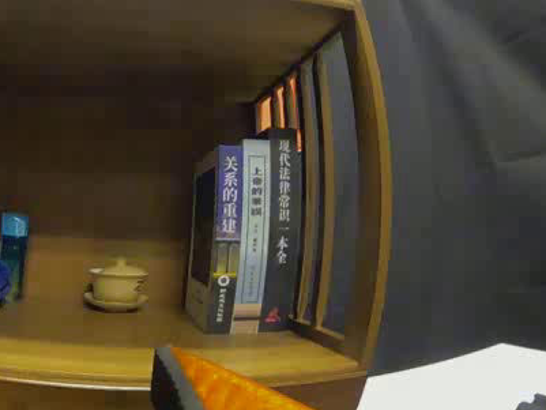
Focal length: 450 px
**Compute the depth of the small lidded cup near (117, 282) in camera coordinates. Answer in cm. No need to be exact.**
The camera is 56 centimeters from the small lidded cup near (117, 282).

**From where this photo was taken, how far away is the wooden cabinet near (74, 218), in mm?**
Roughly 637 millimeters from the viewpoint.

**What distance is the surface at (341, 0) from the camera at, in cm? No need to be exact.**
Depth: 43 centimeters.

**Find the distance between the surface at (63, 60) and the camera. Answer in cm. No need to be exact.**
Roughly 52 centimeters.

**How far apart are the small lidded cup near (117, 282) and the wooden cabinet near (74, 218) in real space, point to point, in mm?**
162 millimeters or so.

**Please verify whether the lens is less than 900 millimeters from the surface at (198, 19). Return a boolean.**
True

